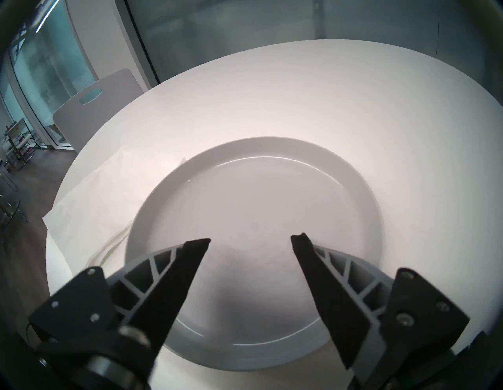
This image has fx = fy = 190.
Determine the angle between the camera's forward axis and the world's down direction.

around 42 degrees

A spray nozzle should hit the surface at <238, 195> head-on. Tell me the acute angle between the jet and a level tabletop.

around 89 degrees

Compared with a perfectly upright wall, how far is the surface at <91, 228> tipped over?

around 89 degrees

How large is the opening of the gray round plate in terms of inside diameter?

around 7.2 in

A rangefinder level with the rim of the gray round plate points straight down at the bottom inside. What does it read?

around 0.6 in

